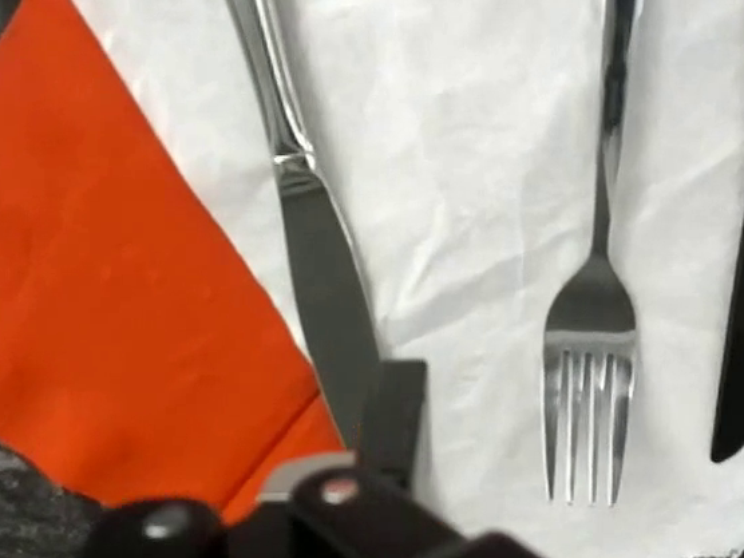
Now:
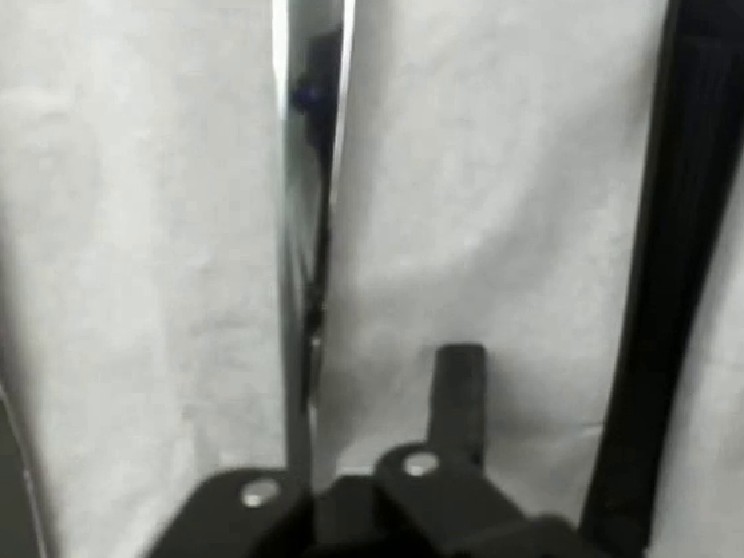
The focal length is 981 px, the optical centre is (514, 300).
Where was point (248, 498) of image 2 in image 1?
on the gripper
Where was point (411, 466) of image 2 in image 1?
on the gripper
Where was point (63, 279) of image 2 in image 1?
[359, 119]
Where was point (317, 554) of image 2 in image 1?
on the gripper
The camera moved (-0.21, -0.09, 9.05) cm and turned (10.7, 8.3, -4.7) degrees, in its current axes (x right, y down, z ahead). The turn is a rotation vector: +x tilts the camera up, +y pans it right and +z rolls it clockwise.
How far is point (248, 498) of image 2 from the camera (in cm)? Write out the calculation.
Match in image 1: it moves with the camera, so can't triangulate
Estimated depth ≈ 11.0 cm
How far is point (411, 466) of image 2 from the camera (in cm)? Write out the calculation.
Match in image 1: it moves with the camera, so can't triangulate
Estimated depth ≈ 12.0 cm
